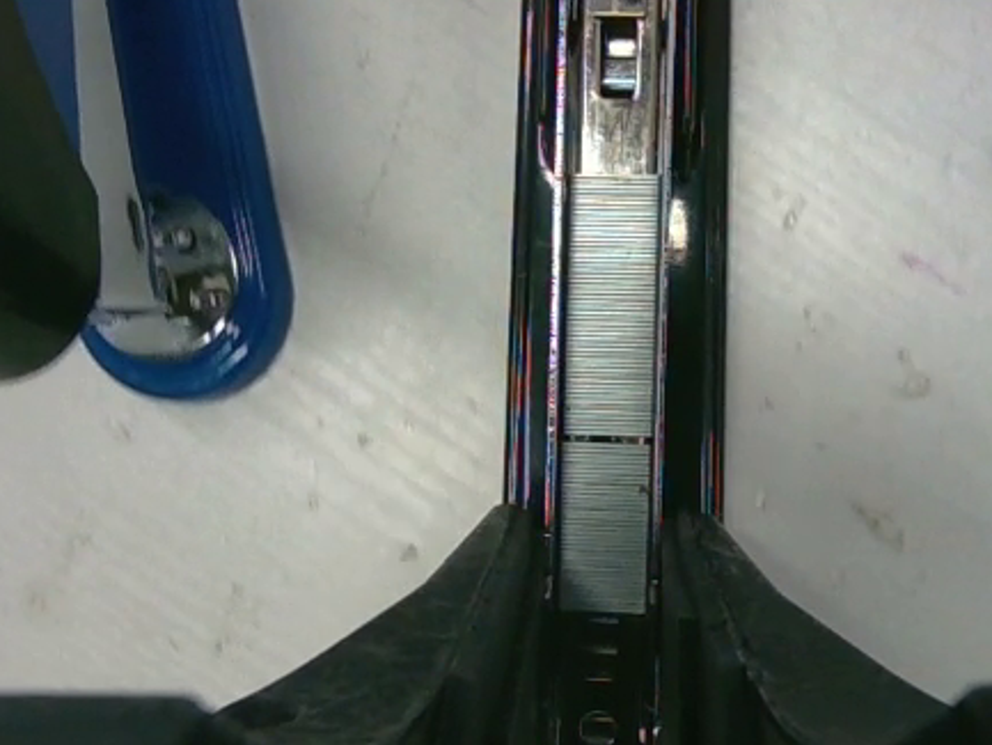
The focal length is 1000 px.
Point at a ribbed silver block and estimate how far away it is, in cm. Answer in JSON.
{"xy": [603, 468], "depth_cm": 13.9}
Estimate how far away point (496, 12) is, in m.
0.163
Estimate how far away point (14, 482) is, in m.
0.180
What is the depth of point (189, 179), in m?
0.164
